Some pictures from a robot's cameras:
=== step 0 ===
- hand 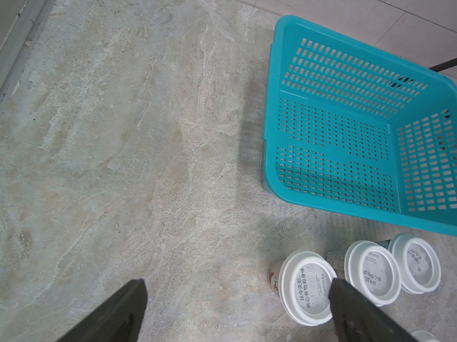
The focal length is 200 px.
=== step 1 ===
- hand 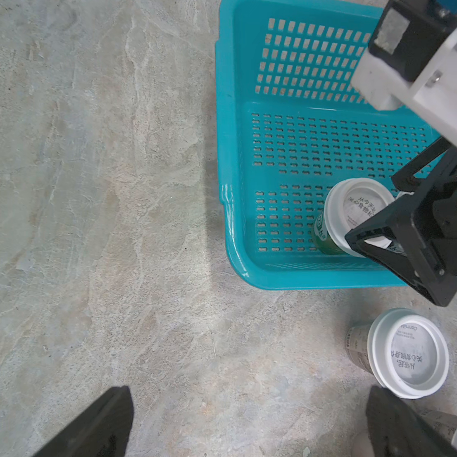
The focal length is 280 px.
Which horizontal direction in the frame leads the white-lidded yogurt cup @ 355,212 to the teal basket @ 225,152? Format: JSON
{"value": "left"}
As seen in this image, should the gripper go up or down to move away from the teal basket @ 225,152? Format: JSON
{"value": "down"}
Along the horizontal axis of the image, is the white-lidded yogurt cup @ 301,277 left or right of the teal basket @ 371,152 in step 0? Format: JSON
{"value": "left"}
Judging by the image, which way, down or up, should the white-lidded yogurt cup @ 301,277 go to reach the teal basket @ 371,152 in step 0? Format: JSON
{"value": "up"}
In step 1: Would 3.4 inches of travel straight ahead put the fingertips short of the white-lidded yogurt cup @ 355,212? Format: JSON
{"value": true}
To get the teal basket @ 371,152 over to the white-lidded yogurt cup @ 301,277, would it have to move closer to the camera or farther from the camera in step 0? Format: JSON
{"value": "closer"}
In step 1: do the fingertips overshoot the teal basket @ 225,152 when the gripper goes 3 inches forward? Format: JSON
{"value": false}
